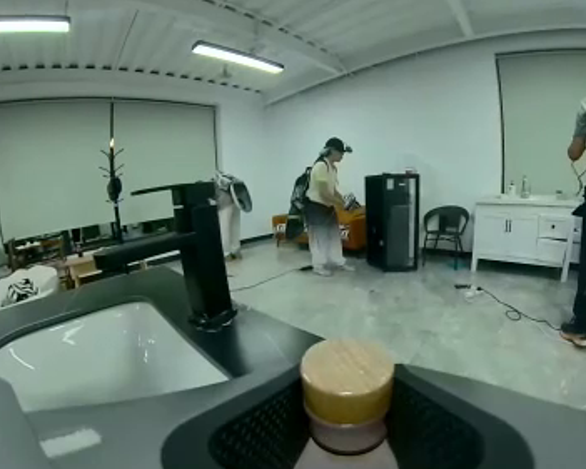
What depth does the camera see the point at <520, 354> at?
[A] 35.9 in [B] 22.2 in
[A]
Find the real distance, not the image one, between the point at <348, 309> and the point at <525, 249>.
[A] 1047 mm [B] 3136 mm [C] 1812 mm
[C]
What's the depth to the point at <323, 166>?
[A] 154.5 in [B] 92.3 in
[B]
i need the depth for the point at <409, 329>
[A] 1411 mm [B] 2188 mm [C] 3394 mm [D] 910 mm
[A]
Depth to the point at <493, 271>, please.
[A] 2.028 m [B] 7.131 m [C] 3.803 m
[A]
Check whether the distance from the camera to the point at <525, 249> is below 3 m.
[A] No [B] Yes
[B]
